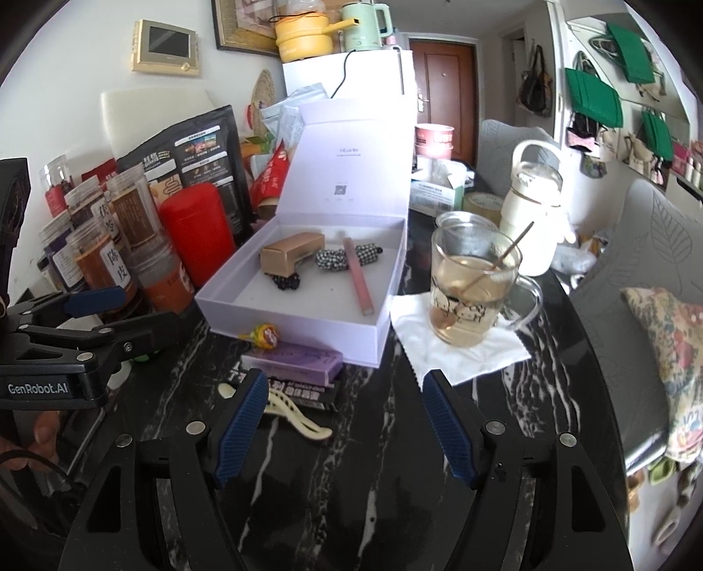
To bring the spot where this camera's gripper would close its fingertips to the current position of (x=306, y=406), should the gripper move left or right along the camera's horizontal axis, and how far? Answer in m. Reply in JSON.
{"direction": "left", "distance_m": 0.038}

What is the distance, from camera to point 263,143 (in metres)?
0.608

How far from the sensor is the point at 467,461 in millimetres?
65

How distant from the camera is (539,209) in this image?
10.61 inches

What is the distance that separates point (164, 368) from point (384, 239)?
36.7 cm

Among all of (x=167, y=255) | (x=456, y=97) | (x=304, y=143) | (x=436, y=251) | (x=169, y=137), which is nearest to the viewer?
(x=436, y=251)

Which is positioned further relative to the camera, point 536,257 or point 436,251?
point 536,257

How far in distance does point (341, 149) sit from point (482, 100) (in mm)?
3516

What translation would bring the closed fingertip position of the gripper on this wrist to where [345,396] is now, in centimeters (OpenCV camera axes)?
(-0.2, 5.5, 11.5)

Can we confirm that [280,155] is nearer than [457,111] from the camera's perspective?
Yes

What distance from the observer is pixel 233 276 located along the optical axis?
13.87 inches

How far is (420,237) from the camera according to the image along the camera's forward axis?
0.449m

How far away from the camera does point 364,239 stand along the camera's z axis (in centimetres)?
42.2

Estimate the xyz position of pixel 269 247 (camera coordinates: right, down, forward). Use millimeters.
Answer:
(-101, -69, 343)

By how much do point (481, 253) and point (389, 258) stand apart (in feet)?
0.554

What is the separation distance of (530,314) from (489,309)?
0.049 m

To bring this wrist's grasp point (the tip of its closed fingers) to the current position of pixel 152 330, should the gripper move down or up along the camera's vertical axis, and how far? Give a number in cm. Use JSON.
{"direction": "up", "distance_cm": 2.2}

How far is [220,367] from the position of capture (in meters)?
0.280

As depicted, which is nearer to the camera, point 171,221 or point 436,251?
point 436,251

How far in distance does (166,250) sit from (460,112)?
3.942 m

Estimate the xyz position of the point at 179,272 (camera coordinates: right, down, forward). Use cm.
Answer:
(-23.4, -3.9, 32.8)

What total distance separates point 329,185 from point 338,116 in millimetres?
169

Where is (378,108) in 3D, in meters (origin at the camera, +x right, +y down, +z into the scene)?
(0.060, -0.353, 0.406)

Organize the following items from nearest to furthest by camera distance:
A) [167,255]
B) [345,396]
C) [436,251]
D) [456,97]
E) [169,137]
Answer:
[436,251] → [345,396] → [167,255] → [169,137] → [456,97]

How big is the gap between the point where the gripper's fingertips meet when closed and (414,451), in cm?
12.4

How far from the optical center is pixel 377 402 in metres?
0.236

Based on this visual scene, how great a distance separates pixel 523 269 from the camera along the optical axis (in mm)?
332
